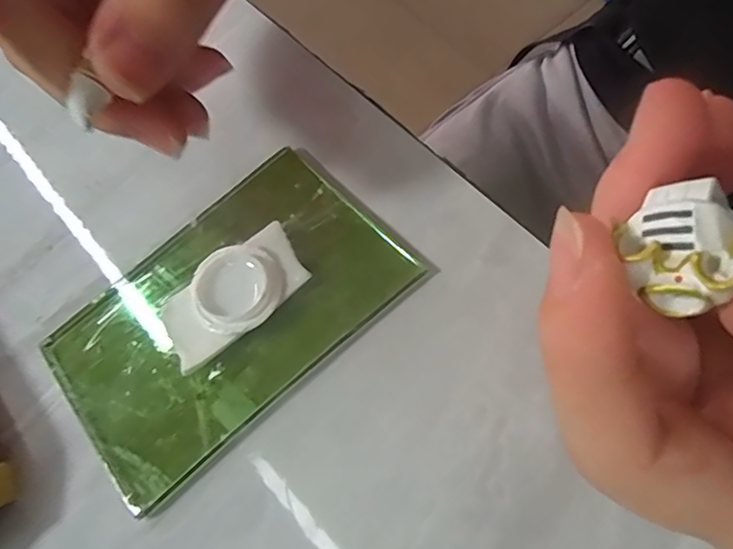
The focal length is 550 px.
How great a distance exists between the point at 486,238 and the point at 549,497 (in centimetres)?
7.9

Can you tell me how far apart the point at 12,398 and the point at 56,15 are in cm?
11.4

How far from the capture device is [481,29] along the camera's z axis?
120.8cm

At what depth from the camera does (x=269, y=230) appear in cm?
18.1

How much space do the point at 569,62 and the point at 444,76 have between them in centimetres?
91.5

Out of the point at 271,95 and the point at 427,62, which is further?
the point at 427,62

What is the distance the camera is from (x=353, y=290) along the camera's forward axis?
172 mm

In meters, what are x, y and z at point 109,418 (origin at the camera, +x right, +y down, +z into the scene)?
(-0.074, 0.042, 0.165)

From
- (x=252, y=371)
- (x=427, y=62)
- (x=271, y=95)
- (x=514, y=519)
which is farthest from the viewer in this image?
(x=427, y=62)

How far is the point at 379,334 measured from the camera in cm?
16.9

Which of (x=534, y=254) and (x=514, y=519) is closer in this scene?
(x=514, y=519)

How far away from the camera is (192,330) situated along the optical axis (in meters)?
0.170

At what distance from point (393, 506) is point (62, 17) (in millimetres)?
143

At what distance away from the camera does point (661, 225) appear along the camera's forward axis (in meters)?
0.072

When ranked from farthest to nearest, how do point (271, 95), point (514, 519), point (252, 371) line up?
1. point (271, 95)
2. point (252, 371)
3. point (514, 519)

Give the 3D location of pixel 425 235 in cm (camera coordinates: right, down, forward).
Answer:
(2.0, -1.3, 18.1)

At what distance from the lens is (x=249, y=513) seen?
0.154 meters

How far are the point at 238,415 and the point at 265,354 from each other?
0.061 ft

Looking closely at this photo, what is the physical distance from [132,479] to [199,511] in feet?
0.069

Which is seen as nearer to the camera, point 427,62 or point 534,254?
point 534,254

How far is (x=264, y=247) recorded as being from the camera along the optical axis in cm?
17.8

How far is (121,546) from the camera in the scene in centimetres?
15.5

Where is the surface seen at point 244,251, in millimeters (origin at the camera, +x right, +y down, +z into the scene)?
(-38, -7, 177)
